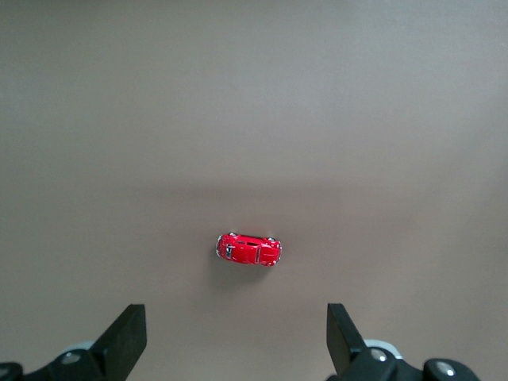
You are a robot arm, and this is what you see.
[request] What gripper opening do I need for the red beetle toy? Measure in cm.
[reply] approx. 4.8 centimetres
[request] Estimate the actual length of the red beetle toy. Measure in cm.
[reply] approx. 11.2 centimetres
